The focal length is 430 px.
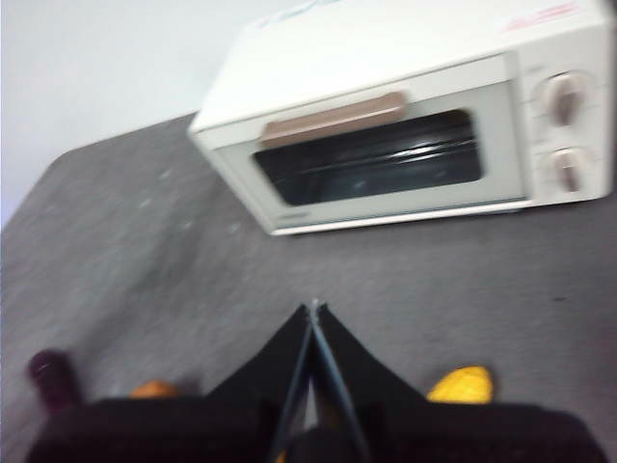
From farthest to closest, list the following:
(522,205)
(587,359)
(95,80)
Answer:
(95,80) > (522,205) > (587,359)

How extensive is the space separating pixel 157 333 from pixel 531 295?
1.425 feet

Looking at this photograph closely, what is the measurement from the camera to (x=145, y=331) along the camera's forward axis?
0.57 m

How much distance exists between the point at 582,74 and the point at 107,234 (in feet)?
2.34

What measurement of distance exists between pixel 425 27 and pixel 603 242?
0.25m

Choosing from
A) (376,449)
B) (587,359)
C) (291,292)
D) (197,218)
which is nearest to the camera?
(376,449)

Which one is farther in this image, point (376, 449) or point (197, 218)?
point (197, 218)

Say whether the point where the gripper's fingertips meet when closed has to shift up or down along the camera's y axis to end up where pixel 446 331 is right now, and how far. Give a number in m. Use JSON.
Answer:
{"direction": "down", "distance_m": 0.069}

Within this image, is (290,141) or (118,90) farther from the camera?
(118,90)

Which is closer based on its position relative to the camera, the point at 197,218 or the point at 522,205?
the point at 522,205

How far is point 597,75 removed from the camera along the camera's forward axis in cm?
31.1

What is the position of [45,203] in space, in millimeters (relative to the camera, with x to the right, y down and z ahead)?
(-576, -57, 931)

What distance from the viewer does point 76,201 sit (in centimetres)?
87.9

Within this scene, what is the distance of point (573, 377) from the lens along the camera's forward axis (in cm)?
34.4

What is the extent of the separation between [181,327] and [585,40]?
0.50 meters

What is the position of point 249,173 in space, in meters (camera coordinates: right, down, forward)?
(-0.072, -0.061, 0.468)

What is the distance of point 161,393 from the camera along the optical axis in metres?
0.44

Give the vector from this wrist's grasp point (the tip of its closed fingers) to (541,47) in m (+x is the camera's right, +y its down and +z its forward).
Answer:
(0.157, -0.153, 0.171)

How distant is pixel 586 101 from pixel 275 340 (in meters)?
0.33

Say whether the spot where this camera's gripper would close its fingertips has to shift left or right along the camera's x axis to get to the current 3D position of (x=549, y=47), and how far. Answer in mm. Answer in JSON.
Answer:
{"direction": "right", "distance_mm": 163}

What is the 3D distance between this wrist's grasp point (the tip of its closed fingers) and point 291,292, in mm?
381

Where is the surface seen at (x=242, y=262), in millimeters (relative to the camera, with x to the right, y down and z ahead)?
(-98, 44, 577)

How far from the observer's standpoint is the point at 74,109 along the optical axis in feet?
3.13

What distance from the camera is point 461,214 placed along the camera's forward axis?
0.46 meters

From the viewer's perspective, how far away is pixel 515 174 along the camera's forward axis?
15.81 inches

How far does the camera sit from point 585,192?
39.9cm

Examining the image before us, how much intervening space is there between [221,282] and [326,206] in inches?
7.22
